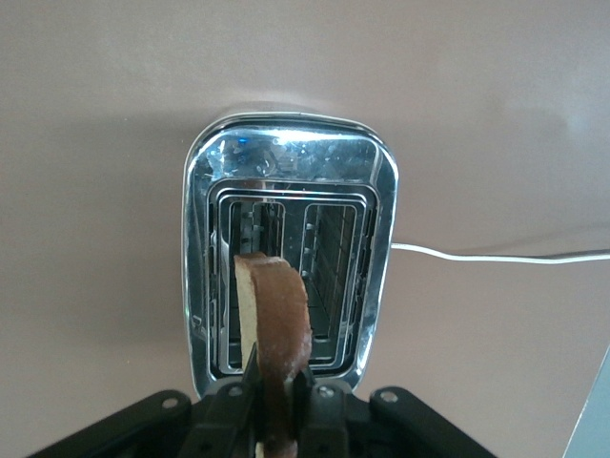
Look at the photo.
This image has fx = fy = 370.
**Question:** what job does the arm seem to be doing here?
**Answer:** Putting bread into a toaster.

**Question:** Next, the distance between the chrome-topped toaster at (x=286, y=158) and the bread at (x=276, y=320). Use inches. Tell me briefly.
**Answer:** Around 5.4 inches, point to point.

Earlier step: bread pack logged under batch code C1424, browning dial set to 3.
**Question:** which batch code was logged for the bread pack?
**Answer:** The bread pack was logged under batch code C1424.

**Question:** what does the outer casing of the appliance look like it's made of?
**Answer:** It looks like shiny, polished metal, probably chrome or stainless steel.

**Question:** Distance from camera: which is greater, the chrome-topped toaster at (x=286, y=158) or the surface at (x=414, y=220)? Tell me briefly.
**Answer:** The surface at (x=414, y=220) sits farther back.

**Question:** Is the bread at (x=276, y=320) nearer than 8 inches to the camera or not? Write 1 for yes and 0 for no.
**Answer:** 1

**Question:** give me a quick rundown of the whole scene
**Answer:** A black gripper is holding a slice of bread over a shiny two-slot toaster, seen from above. The toaster sits on a plain beige-brown surface with a white cord running off to the right. There's a pale blue-grey patch in the bottom right corner.

